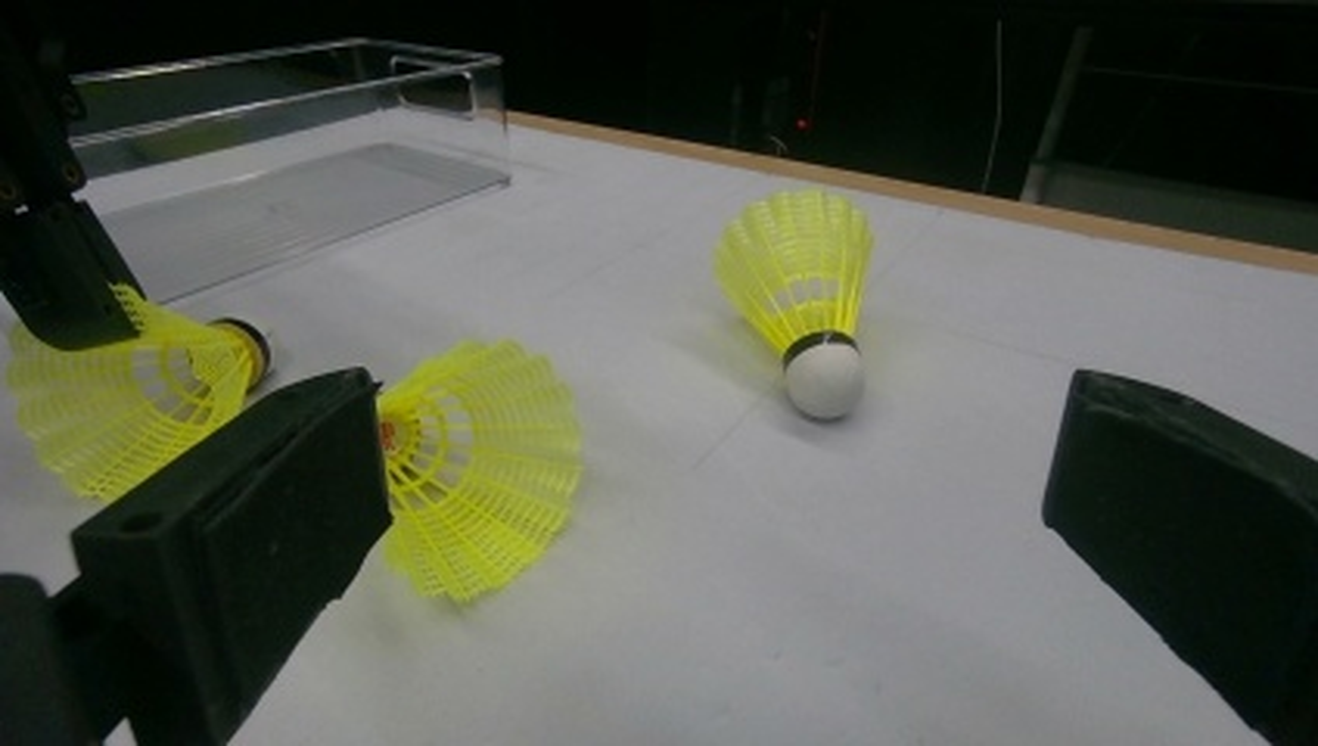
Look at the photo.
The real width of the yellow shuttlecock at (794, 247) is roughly 5.1 centimetres.
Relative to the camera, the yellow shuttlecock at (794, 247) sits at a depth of 24.9 centimetres.
